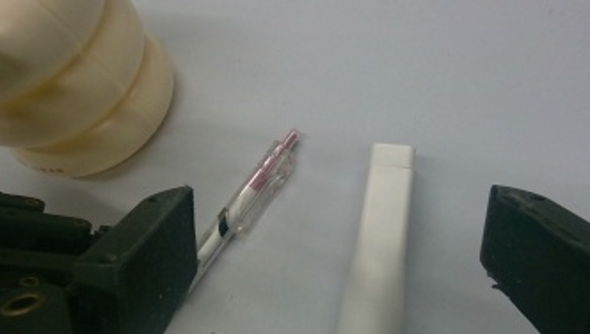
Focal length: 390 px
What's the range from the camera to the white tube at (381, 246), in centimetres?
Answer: 15 cm.
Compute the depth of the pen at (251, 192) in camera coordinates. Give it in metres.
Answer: The pen at (251, 192) sits about 0.19 m away.
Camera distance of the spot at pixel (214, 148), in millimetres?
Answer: 214 mm or so.
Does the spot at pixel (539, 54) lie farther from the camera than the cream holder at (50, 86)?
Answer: yes
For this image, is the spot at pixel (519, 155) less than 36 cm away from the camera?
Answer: yes
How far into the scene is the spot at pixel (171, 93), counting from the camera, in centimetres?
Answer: 23 cm.
